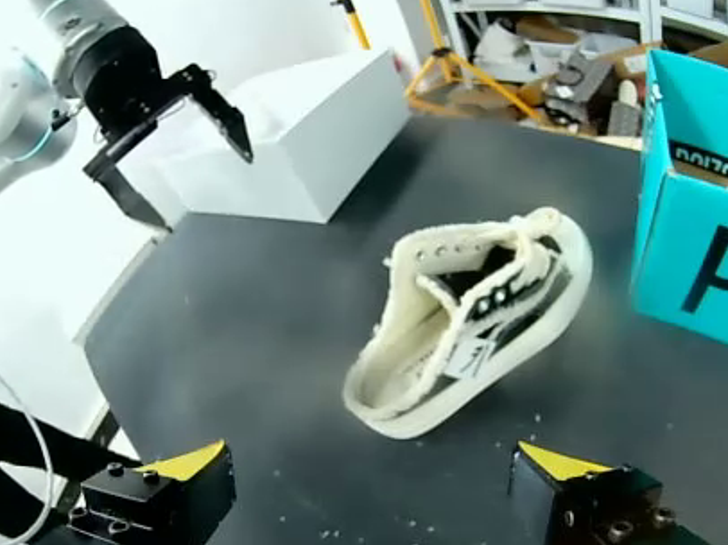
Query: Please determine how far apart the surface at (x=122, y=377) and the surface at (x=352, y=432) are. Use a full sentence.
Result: The actual distance between the surface at (x=122, y=377) and the surface at (x=352, y=432) is close to 40.4 cm.
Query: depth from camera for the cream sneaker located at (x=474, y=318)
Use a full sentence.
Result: The z-distance from the camera to the cream sneaker located at (x=474, y=318) is 25.0 cm.
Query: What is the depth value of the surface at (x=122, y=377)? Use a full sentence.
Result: The distance from the camera to the surface at (x=122, y=377) is 48.5 cm.
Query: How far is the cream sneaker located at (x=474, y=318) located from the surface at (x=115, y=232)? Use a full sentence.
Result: A straight line from the cream sneaker located at (x=474, y=318) to the surface at (x=115, y=232) would be 156.7 cm long.
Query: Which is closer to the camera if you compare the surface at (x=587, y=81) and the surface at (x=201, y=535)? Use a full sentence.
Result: Of the surface at (x=201, y=535) and the surface at (x=587, y=81), the one nearer the lens is the surface at (x=201, y=535).
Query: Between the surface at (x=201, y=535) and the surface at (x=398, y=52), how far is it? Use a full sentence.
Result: The distance of the surface at (x=398, y=52) from the surface at (x=201, y=535) is about 254.2 cm.
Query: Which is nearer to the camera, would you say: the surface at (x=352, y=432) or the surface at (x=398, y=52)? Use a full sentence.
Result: Of the surface at (x=352, y=432) and the surface at (x=398, y=52), the one in front from the camera's view is the surface at (x=352, y=432).
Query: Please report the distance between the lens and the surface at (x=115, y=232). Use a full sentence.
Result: Relative to the camera, the surface at (x=115, y=232) sits at a depth of 133.6 cm.
